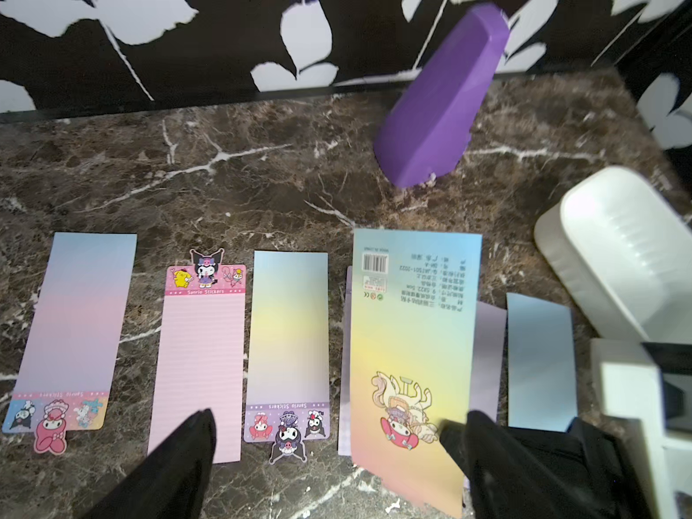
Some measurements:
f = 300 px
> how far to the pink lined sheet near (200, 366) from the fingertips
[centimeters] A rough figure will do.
The gap is 29 cm.
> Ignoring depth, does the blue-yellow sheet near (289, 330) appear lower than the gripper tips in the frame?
No.
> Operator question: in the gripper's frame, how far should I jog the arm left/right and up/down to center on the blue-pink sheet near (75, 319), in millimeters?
The sideways and vertical offset from the gripper's axis to the blue-pink sheet near (75, 319) is 292 mm left and 125 mm down.
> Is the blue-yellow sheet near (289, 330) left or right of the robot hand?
For the blue-yellow sheet near (289, 330), it's left.
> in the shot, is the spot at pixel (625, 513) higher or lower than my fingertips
In the shot, the spot at pixel (625, 513) appears lower than the fingertips.
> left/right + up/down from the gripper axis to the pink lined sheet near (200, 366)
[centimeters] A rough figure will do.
The gripper should go 15 cm left and 17 cm down.
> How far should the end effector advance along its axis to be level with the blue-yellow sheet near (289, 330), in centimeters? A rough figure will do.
22 cm from the fingertips.
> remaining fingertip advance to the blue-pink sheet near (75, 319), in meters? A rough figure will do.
Roughly 0.21 m.
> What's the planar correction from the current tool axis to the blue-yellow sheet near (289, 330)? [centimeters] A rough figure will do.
Go 5 cm left and 15 cm down.
